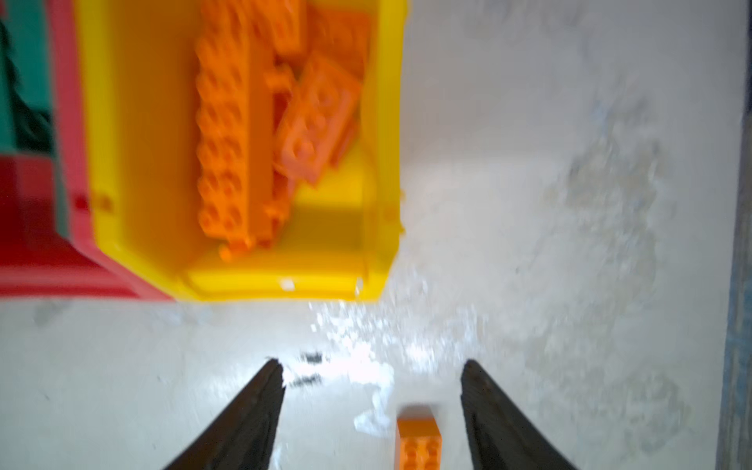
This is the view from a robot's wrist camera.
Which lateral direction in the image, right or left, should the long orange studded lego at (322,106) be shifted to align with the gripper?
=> Right.
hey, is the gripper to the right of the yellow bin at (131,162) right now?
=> Yes.
